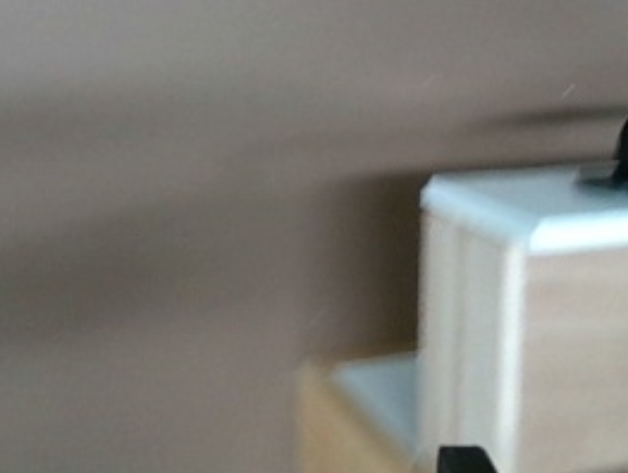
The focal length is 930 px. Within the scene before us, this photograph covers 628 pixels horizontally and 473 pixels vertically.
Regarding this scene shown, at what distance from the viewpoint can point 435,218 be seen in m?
0.431

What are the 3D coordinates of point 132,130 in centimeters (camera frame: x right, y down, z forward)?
(-9.4, -5.5, 47.1)

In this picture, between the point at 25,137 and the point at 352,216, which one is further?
the point at 352,216

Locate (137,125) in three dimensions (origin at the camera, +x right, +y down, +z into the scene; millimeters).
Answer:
(-92, -58, 471)

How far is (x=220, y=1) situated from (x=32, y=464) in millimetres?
267

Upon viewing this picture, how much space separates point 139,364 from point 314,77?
0.183 m

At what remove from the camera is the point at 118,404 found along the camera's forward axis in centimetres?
51.4

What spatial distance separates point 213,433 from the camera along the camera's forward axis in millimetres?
544

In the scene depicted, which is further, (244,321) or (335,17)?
(244,321)

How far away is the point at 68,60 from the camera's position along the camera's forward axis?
1.467ft

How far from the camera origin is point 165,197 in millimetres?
490

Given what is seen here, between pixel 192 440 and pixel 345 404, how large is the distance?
0.307ft

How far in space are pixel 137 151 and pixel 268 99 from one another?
0.252 ft

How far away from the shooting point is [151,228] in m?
0.491

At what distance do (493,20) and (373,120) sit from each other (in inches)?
3.68

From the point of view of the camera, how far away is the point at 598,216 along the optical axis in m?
0.374

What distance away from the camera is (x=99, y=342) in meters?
0.498

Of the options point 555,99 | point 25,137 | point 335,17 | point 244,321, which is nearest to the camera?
point 25,137

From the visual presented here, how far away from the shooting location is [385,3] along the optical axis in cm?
50.8

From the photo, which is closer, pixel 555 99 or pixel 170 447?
pixel 170 447

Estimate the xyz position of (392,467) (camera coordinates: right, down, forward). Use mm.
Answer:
(35, 106, 454)

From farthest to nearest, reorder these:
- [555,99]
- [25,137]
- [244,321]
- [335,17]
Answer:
1. [555,99]
2. [244,321]
3. [335,17]
4. [25,137]

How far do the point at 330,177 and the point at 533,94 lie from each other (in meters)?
0.139
